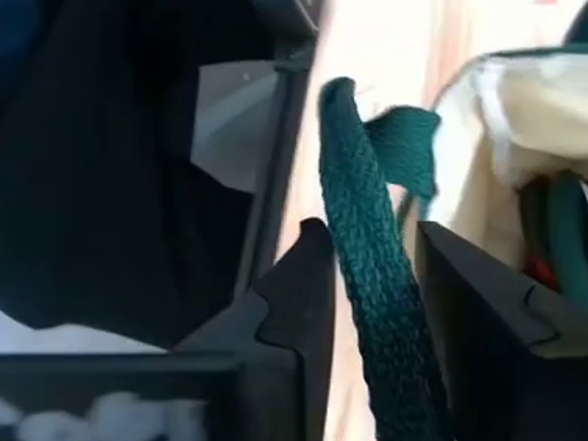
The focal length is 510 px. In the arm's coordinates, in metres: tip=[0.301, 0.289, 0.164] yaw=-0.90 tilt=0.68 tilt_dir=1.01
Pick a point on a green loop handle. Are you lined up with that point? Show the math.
Green loop handle: at (364, 222)
Spot straight below the gripper: (384, 248)
Error right in the picture ≈ -0.003 m
Error up in the picture ≈ 0.003 m
Picture right, in the arm's axes = (cos(yaw), sin(yaw)) = (cos(-0.90), sin(-0.90)) = (0.622, -0.783)
Picture up, in the arm's axes = (-sin(yaw), cos(yaw)) = (0.783, 0.622)
Move = error right × picture right + error up × picture up = -0.003 × (0.622, -0.783) + 0.003 × (0.783, 0.622) = (0.000, 0.004) m
New position = tip + move = (0.301, 0.289) + (0.000, 0.004) = (0.301, 0.293) m
Distance to move = √(0.000² + 0.004²) = 0.004 m
Lined up (within 0.02 m)? 0.004 < 0.02, so yes
